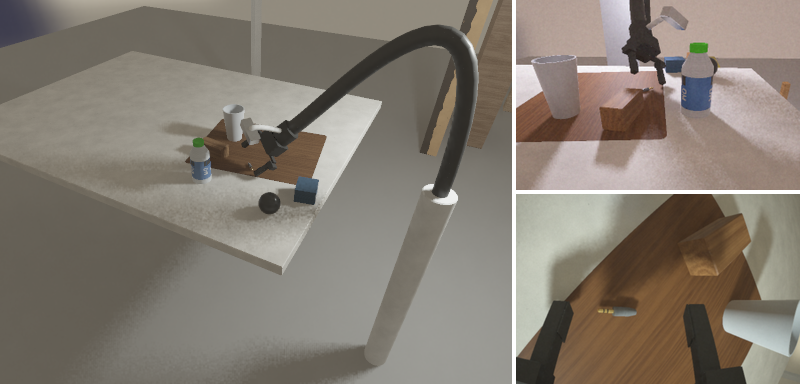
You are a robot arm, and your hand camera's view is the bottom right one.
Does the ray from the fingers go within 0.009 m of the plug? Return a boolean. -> False
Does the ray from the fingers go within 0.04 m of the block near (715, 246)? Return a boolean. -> False
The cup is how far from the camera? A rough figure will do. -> Approximately 0.17 m
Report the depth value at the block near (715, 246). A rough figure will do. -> Approximately 0.16 m
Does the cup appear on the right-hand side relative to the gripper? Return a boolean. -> True
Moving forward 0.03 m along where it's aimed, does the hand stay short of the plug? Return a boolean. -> False
